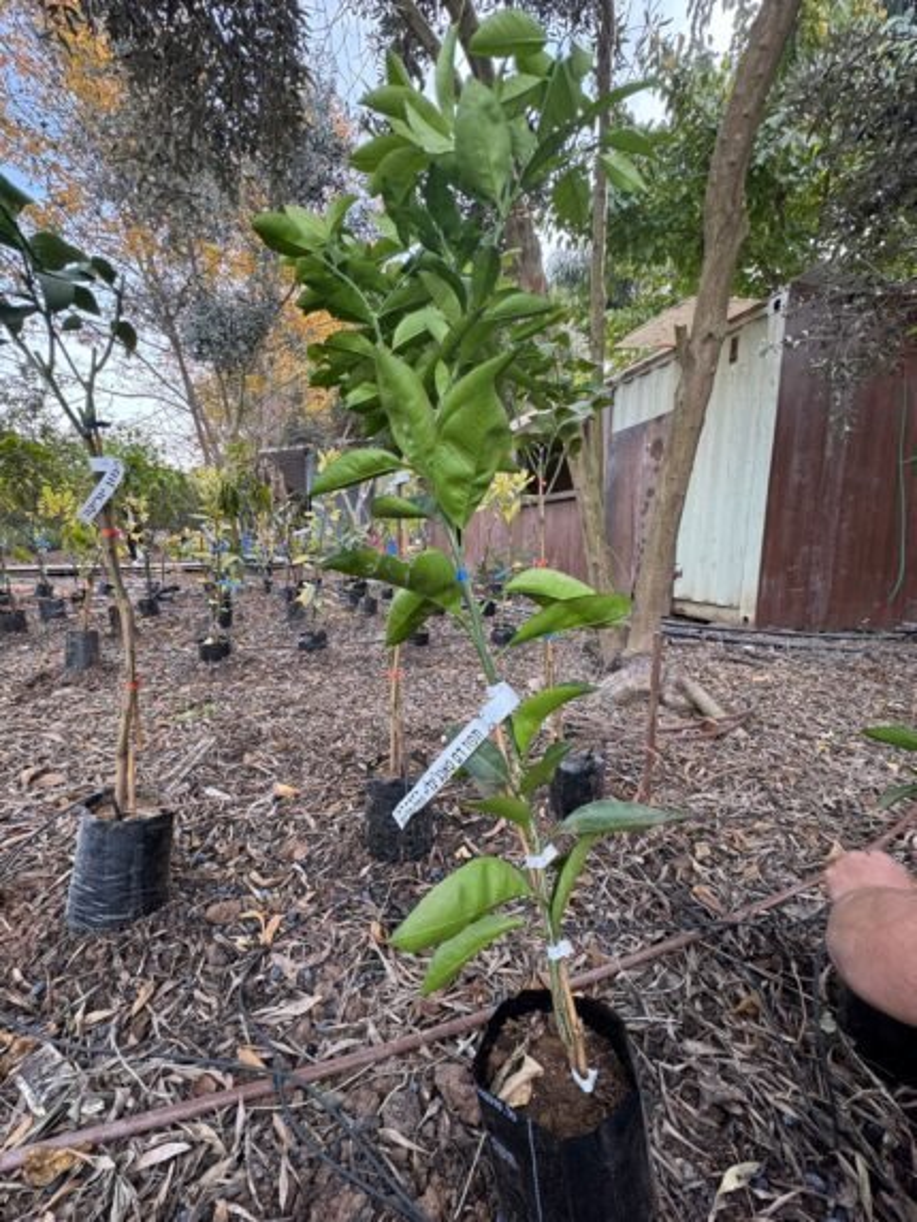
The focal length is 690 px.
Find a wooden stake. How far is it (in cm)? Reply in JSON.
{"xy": [651, 719], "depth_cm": 137.1}
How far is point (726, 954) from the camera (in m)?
1.072
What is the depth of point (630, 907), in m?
1.179
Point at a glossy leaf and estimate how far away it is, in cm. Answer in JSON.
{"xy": [470, 440], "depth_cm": 58.4}
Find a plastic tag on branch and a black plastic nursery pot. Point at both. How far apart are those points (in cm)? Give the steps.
Plastic tag on branch: pixel (457, 751), depth ≈ 63.1 cm
Black plastic nursery pot: pixel (118, 871), depth ≈ 113.4 cm
Gap across the image ≈ 63.0 cm
Depth gap = 113.4 - 63.1 = 50.3 cm
Straight-line distance = sqrt(gap across the image^2 + depth gap^2) = sqrt(63.0^2 + 50.3^2) = 80.6 cm
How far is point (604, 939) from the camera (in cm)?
111.2
